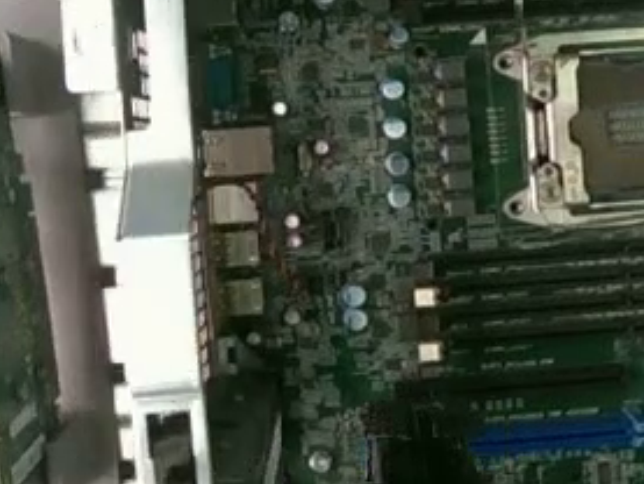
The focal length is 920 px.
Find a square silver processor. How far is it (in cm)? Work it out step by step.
Pixel: (631, 105)
Edges: (623, 28), (636, 221)
Span in pixels = sqrt((636 - 623)**2 + (221 - 28)**2) = 193 px
Physical span ~ 7.5 cm
Distance = focal length * physical span / span in pixels = 920 * 7.5 / 193 = 35.8 cm
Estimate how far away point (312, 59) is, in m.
0.355
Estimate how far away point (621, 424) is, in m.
0.351
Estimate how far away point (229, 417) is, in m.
0.303
